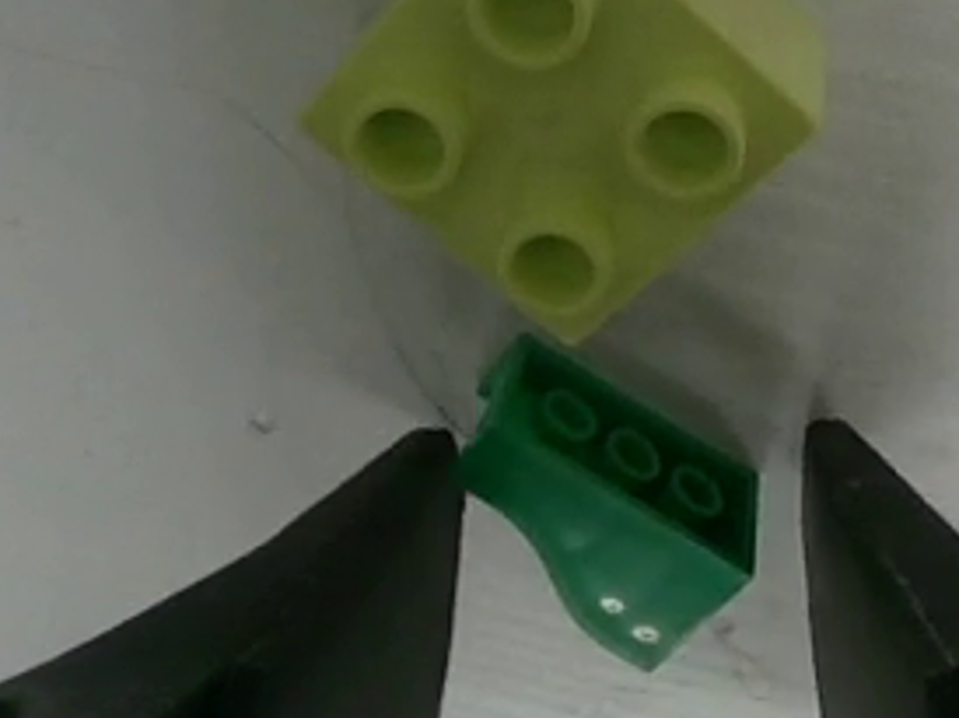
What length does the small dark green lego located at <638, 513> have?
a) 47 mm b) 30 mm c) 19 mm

b)

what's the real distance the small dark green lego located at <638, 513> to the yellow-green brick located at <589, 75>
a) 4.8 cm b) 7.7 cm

a)

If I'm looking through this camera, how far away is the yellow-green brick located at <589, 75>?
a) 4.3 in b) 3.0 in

a)

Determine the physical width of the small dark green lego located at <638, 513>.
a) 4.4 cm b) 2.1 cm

b)

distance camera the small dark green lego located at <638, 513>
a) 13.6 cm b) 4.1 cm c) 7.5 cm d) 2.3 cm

a)

